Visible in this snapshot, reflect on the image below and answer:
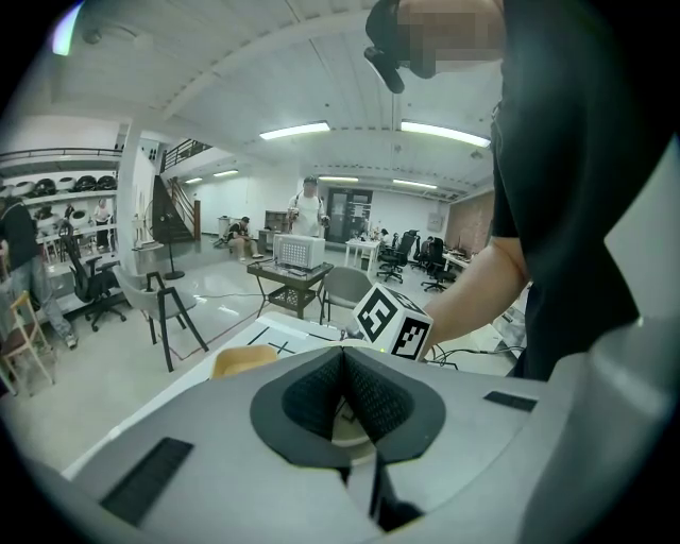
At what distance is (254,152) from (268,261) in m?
3.852

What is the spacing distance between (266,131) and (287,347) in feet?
13.682

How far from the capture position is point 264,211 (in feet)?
15.001

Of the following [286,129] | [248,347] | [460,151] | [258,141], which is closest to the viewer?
[248,347]

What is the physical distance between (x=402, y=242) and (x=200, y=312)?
14.154 feet

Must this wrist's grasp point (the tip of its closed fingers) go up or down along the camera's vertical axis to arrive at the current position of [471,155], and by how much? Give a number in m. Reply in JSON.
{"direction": "up", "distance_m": 1.956}

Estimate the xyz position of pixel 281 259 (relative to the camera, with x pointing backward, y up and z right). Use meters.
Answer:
(-1.527, 0.109, -0.592)

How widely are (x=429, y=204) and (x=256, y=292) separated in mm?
6051

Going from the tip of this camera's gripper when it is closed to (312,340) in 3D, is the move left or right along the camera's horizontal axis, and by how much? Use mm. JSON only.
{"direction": "left", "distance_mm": 81}

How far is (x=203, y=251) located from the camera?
375.8 cm

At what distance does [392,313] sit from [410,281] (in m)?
4.260

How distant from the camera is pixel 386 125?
227.4 cm

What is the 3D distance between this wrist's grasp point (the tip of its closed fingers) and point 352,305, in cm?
134.5

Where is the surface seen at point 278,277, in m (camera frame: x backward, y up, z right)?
(-1.260, -0.058, -0.507)

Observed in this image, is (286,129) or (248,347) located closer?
(248,347)

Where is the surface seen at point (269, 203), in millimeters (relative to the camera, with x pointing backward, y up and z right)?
(-4486, 2075, -2201)

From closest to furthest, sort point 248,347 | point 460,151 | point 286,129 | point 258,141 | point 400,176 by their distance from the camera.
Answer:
point 248,347 → point 286,129 → point 460,151 → point 258,141 → point 400,176

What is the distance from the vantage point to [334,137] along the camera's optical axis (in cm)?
288.6

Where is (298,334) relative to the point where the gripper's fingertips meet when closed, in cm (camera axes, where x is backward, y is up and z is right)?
(-30.1, -11.9, -12.4)

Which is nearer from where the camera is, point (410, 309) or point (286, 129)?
point (410, 309)

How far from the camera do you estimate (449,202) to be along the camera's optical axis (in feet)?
16.517

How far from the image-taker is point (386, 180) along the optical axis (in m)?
4.691

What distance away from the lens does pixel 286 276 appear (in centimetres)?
124.2

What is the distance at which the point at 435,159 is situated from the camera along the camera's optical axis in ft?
10.298

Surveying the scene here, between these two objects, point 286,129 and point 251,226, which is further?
point 251,226

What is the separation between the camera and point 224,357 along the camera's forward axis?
250 millimetres

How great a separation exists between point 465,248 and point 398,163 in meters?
3.149
